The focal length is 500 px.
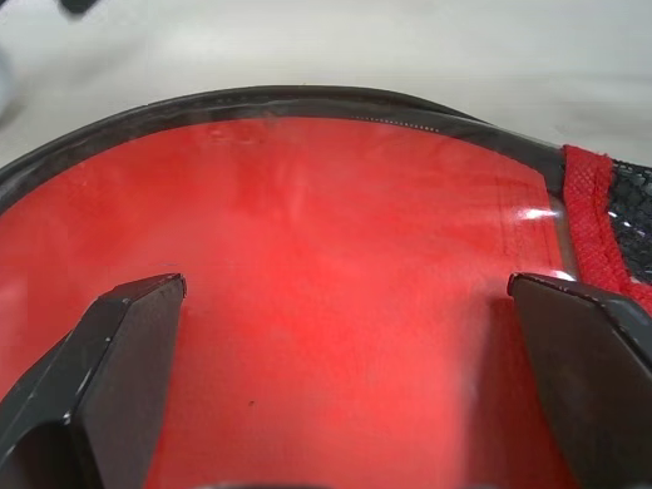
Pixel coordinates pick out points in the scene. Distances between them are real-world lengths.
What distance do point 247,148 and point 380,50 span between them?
10.0 centimetres

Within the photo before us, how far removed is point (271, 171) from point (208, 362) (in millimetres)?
55

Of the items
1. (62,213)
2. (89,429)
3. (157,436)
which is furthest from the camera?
(62,213)

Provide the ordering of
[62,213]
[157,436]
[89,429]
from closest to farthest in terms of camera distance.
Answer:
[89,429] → [157,436] → [62,213]

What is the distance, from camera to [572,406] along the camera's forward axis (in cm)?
8.1

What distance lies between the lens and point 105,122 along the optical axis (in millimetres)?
147

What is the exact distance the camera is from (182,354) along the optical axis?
101 mm

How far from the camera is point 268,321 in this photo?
10.6cm

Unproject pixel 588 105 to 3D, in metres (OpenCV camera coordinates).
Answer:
(0.091, -0.048, 0.175)

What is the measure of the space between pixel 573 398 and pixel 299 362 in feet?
0.162

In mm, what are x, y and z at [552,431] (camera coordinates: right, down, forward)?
(40, 33, 88)

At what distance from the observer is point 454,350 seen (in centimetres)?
10.0

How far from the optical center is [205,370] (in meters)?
0.099

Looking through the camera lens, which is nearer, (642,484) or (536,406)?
(642,484)

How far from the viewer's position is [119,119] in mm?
147

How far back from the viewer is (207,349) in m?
0.102

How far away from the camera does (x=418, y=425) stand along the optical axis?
92 mm

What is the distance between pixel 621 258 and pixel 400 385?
68 millimetres

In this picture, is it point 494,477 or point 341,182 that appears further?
point 341,182

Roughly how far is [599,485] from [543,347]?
0.024 meters

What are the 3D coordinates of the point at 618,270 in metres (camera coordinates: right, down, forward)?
(0.071, 0.006, 0.121)

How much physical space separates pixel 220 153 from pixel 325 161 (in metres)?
0.029

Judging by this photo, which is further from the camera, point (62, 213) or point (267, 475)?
point (62, 213)
